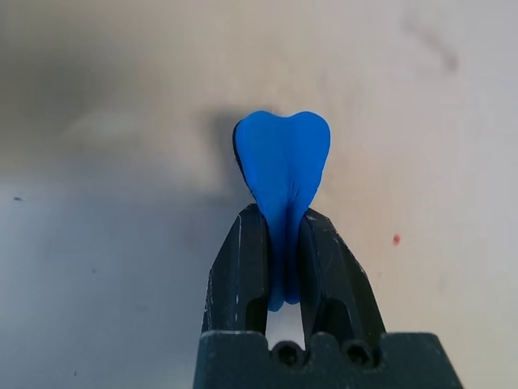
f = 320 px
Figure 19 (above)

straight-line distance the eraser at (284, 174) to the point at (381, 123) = 6.2cm.
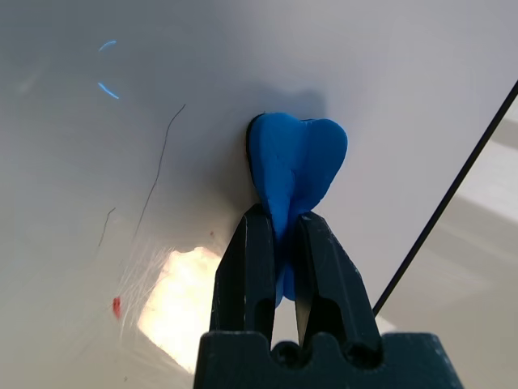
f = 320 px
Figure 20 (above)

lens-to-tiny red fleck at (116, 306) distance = 13.2cm.
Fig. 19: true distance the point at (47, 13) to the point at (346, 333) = 16.3cm.
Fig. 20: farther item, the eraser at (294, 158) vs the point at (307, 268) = The eraser at (294, 158).
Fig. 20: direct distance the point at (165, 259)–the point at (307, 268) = 6.7cm.
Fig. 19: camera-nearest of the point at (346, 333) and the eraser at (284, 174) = The point at (346, 333).
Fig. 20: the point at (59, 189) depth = 10.9cm.
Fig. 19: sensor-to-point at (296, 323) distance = 13.4cm.
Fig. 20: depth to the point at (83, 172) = 11.0cm.
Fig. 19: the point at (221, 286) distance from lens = 8.1cm.
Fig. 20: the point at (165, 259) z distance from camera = 13.4cm.
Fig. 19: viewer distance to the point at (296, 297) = 11.1cm.
